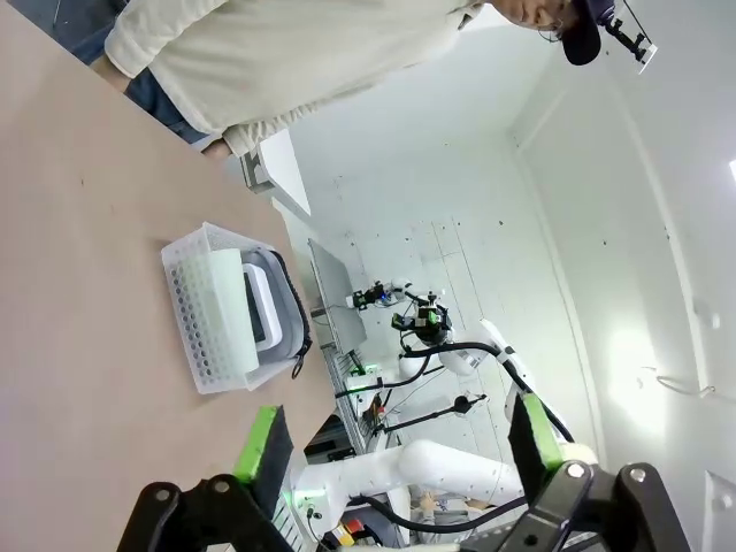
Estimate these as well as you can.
(1) In the actual world, the point at (367, 151) is how far from the basket at (201, 334)?
Solution: 3.19 m
(2) Tell me how far into the scene the basket at (201, 334) sits, measured from the camera.
Solution: 0.48 m
(3) What is the depth value of the point at (506, 121)?
Solution: 3.31 m
(4) The point at (367, 151) is how far from the camera?
Solution: 3.44 m
(5) I want to know how far the point at (446, 469) is from the camera.
Solution: 0.88 m
(6) From where this photo was taken, how far away is the point at (658, 151)?
Solution: 1.80 m
